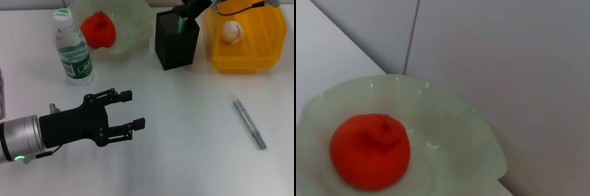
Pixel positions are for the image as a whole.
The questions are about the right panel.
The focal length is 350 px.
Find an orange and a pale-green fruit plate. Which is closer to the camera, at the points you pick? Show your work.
Orange: pixel (371, 151), depth ~ 34.6 cm
Pale-green fruit plate: pixel (462, 148), depth ~ 40.0 cm
Compare the depths: 34.6 < 40.0
Closer to the camera: orange
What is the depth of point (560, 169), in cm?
35.9
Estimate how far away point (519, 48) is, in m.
0.344
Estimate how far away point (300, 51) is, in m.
0.520
